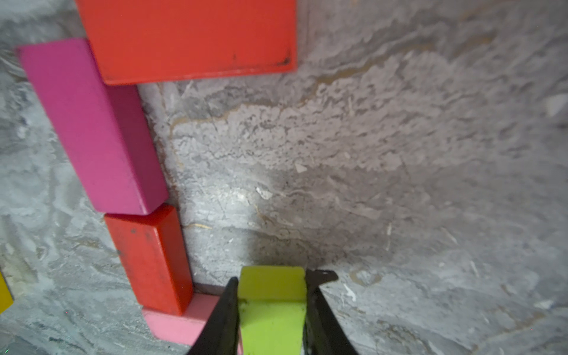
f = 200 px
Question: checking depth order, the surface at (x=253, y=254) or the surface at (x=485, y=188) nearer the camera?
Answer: The surface at (x=485, y=188)

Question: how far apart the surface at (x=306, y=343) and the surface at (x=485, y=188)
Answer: 9.1 cm

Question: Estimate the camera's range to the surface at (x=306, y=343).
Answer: 8.8 cm

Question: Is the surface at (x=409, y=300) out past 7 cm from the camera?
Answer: Yes

